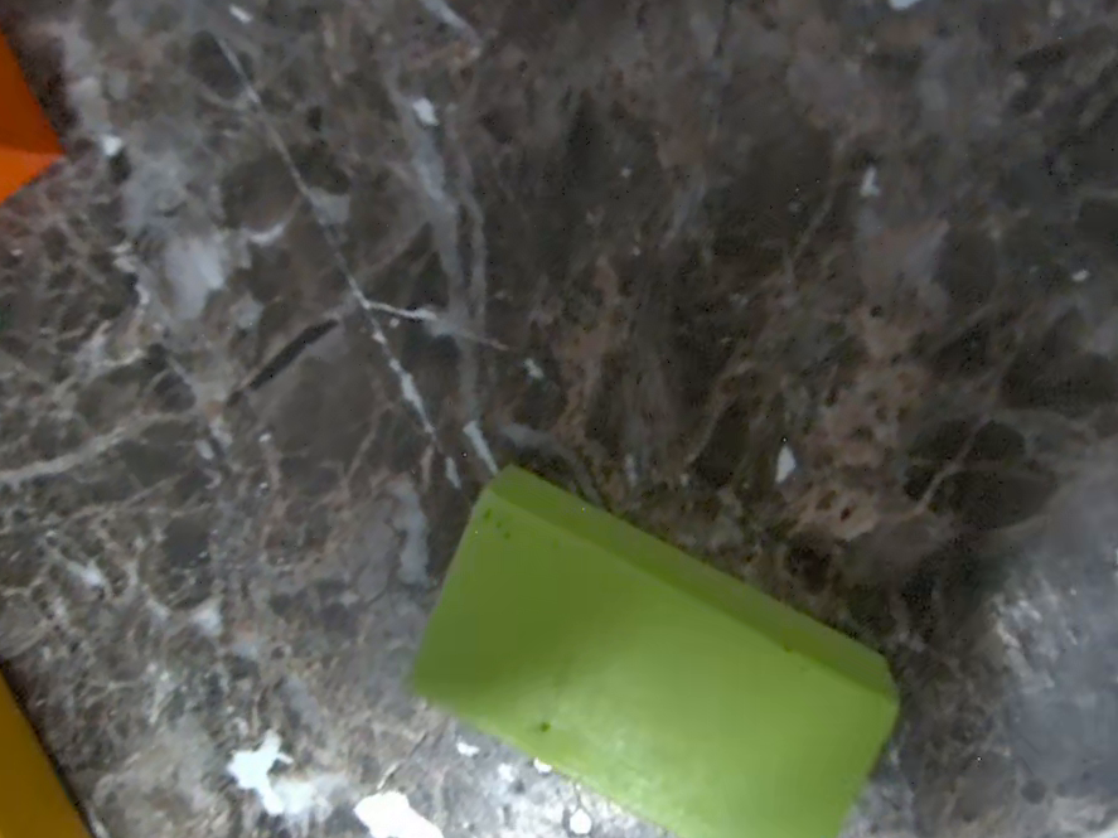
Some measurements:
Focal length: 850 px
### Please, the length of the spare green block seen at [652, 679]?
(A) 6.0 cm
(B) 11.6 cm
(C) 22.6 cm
A

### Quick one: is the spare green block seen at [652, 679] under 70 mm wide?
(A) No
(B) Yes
B

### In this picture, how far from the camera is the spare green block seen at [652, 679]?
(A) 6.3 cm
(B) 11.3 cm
B

